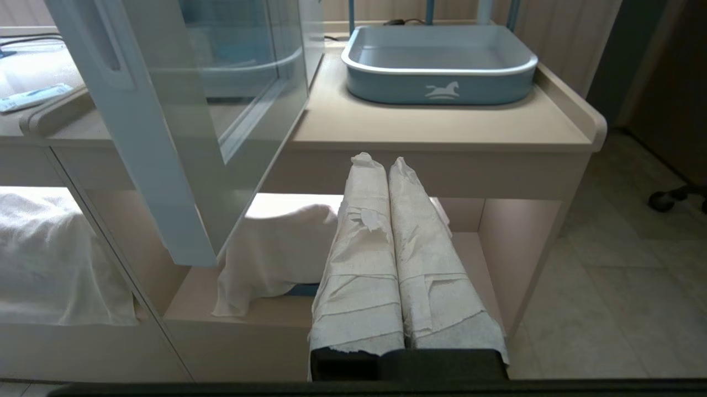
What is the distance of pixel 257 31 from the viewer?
0.38 m

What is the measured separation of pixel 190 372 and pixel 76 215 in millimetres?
542

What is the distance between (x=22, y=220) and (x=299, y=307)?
73.6 cm

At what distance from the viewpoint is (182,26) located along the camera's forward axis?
0.24 meters

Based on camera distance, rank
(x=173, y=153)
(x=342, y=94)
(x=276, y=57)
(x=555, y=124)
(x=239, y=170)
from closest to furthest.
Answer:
(x=173, y=153), (x=239, y=170), (x=276, y=57), (x=555, y=124), (x=342, y=94)

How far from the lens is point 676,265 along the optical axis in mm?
1472

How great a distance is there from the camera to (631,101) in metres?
2.23

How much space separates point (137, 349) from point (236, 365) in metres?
0.27

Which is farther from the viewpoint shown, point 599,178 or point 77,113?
point 599,178

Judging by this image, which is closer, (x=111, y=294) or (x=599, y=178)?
(x=111, y=294)

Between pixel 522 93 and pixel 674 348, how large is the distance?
1240 mm

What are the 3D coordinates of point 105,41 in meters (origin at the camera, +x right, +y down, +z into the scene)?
(-0.140, -0.089, 0.199)

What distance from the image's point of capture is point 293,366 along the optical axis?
0.97 m

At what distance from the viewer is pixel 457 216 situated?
1.07 m

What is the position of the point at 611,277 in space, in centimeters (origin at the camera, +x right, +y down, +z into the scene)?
(104.6, 31.3, 143.8)

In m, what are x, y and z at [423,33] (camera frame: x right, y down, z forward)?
(0.167, -0.407, 0.867)

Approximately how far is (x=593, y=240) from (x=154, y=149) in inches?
71.15

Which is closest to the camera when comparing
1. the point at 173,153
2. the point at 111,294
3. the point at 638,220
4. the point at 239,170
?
the point at 173,153

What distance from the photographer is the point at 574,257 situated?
4.946 feet

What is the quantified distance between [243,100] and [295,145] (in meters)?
0.18

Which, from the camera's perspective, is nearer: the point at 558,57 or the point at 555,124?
the point at 555,124

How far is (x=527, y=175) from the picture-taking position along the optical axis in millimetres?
540

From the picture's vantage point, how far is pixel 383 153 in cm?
52.5
